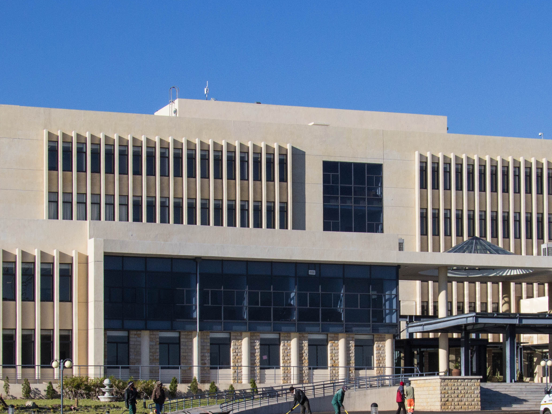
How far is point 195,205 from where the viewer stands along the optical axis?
78.4m

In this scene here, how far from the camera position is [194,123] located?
259 ft

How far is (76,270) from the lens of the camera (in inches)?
2479

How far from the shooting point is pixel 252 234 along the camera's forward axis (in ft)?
218

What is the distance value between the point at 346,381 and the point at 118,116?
2751 centimetres

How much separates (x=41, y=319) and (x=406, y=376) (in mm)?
20230

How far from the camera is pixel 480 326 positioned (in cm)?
6320

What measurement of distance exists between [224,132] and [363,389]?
28811mm

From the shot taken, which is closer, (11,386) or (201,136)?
(11,386)

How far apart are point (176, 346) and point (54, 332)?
263 inches

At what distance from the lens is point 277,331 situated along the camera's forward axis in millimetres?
64903

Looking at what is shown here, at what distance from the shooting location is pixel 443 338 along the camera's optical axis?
6630cm

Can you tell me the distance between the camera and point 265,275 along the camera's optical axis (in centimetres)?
6480

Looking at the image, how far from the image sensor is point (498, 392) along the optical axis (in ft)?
187

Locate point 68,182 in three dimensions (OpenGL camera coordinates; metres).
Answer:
(-13.84, 1.63, -76.48)

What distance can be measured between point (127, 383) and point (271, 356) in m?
11.6

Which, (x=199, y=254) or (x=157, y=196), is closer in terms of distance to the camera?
(x=199, y=254)

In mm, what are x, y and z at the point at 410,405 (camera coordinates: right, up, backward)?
(4857, -7169, -40611)

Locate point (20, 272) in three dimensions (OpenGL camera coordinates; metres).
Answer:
(-13.94, -3.56, -62.38)

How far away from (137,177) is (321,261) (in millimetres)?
17676

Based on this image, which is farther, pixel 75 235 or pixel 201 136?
pixel 201 136
